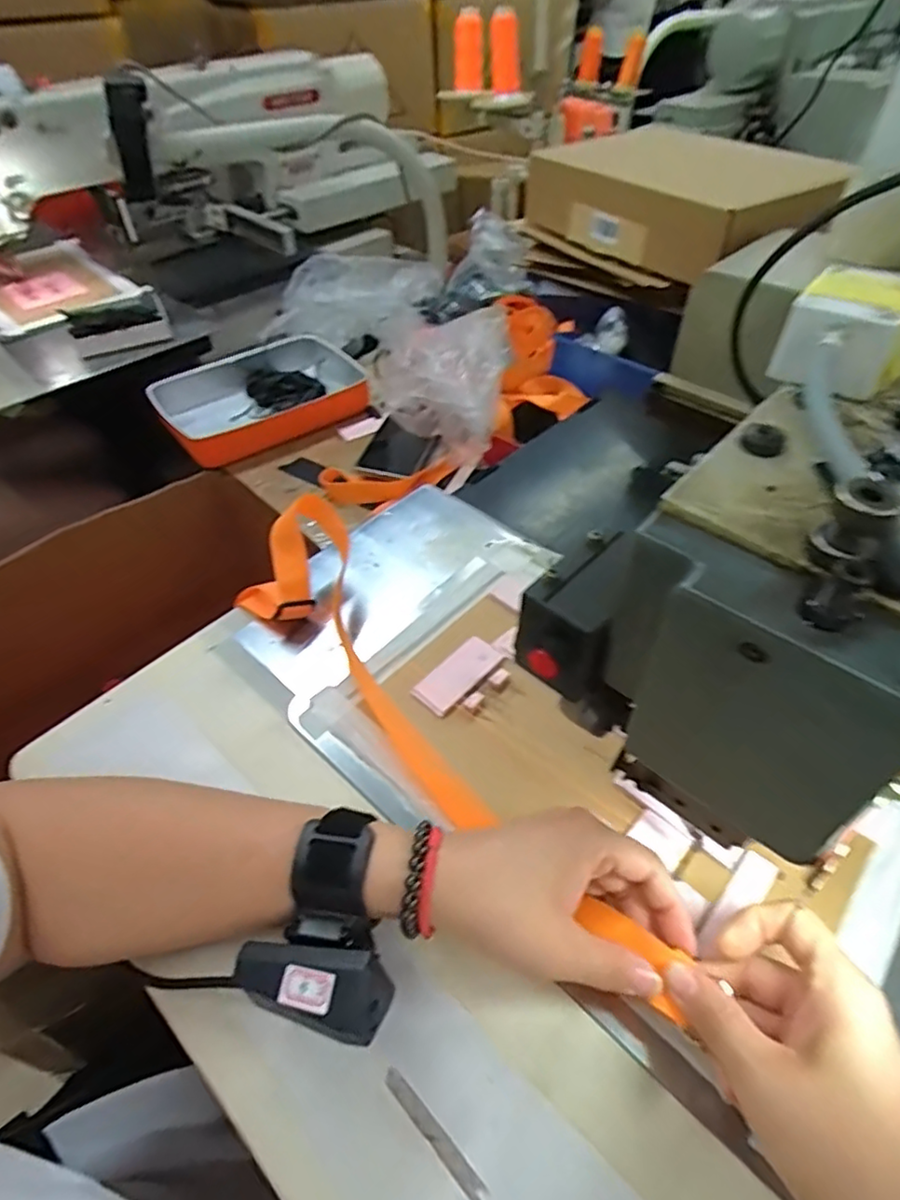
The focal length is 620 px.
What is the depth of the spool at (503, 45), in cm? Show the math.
Endpoints: (502, 6), (506, 95)
Physical size ≈ 15.5 cm
Size in the image = √((506 - 502)² + (95 - 6)²) = 89 px
Distance = focal length × physical size / size in the image = 620 × 15.5 / 89 = 108.0 cm
